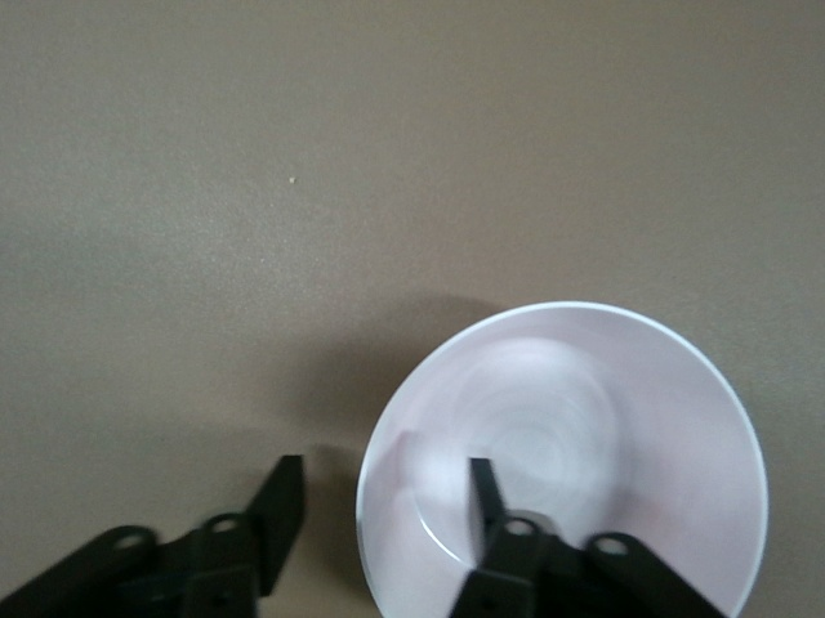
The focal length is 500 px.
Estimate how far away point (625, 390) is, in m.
0.171
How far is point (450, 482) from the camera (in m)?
0.177
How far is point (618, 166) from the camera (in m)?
0.188
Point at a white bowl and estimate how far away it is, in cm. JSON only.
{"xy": [609, 428], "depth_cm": 17.8}
